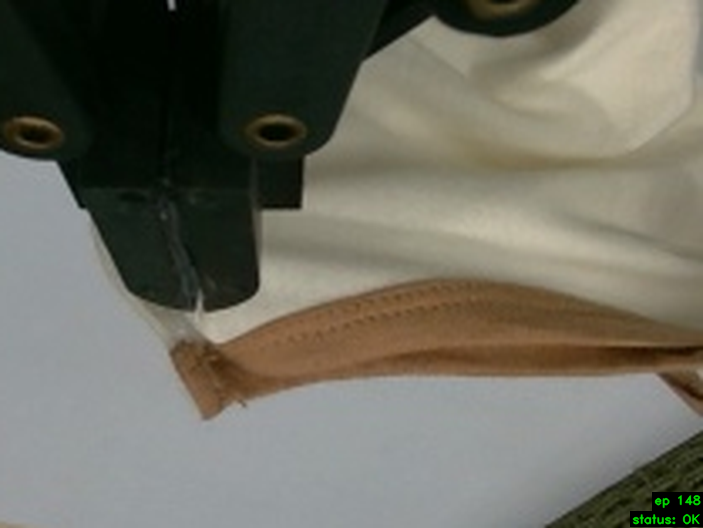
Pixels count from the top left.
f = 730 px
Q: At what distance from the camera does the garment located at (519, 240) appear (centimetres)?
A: around 11.6 cm
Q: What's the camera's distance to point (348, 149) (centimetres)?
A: around 12.4 cm
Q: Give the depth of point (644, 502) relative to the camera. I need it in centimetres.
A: around 43.1 cm
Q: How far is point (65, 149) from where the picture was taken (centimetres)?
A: around 7.0 cm
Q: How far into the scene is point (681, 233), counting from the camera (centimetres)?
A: around 13.9 cm
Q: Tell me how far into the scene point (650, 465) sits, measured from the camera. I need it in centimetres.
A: around 43.6 cm
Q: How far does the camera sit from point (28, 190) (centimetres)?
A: around 24.2 cm
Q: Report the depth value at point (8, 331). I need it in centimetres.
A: around 28.1 cm
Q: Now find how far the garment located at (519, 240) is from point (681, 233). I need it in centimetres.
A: around 4.0 cm
